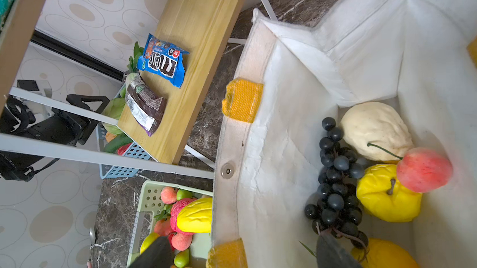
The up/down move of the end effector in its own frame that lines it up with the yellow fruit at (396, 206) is 7.3 cm down.
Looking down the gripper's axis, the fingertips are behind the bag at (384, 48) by 14.2 cm.
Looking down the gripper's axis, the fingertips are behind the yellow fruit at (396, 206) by 9.2 cm.
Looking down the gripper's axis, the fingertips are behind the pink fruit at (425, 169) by 8.2 cm.
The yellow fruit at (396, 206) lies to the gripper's right.
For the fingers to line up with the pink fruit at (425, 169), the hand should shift 16.9 cm right.
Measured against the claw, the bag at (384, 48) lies right.
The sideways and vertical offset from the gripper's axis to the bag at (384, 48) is 14.1 cm right and 7.4 cm up.
